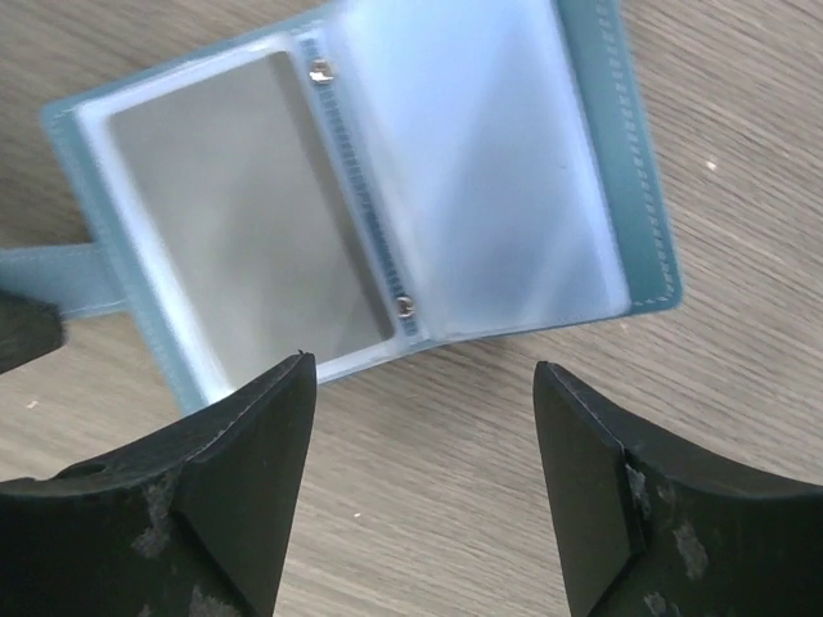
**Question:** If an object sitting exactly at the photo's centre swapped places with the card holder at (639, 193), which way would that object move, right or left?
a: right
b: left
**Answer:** a: right

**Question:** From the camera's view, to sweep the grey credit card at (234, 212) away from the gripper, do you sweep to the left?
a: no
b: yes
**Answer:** b: yes

